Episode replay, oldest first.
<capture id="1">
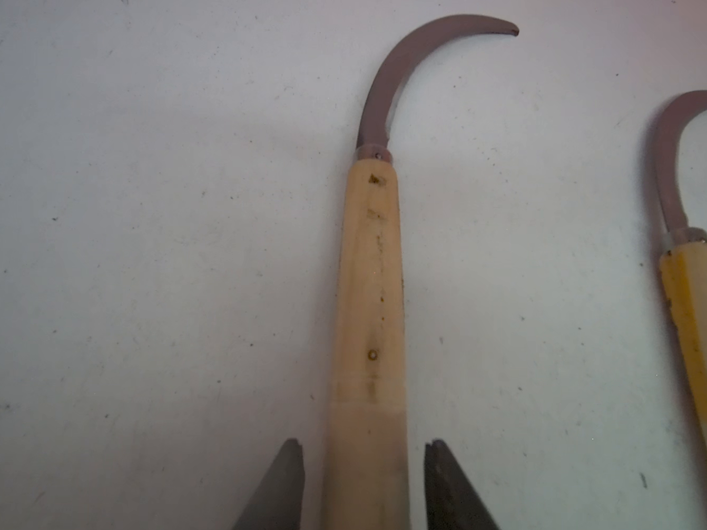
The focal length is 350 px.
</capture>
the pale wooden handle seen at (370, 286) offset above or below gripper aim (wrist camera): Up: 3.0 centimeters.
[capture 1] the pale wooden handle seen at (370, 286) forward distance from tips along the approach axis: 3.3 centimeters.
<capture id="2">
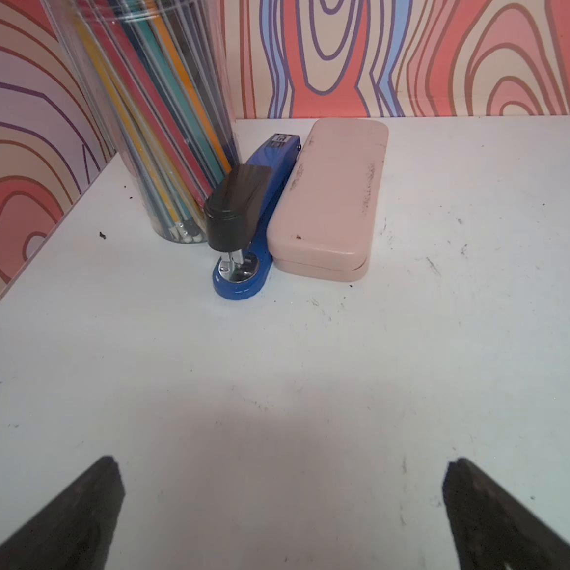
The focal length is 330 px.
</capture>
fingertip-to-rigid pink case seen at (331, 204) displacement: Right: 3.6 centimeters, up: 3.4 centimeters and forward: 16.5 centimeters.
